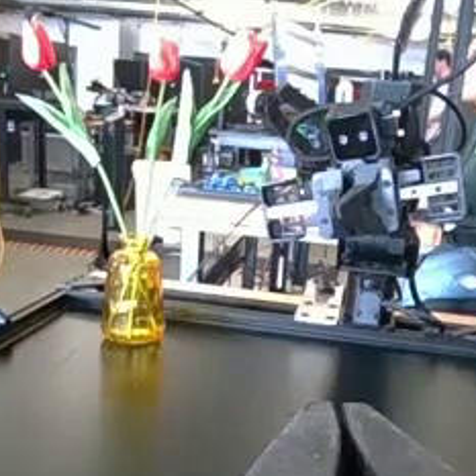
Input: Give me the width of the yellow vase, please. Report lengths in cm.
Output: 5.9 cm
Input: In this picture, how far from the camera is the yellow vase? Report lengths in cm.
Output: 68.4 cm
